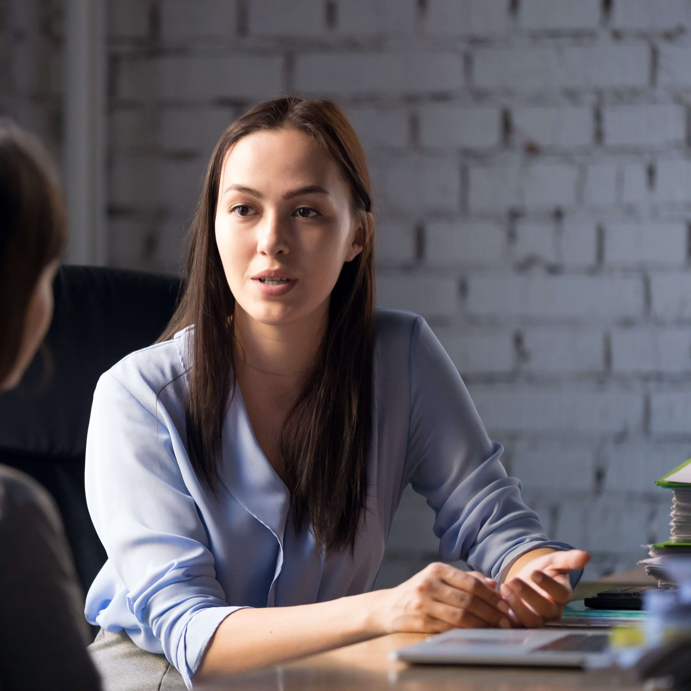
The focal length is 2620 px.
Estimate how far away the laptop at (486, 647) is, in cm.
216.6
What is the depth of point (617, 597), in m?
2.995
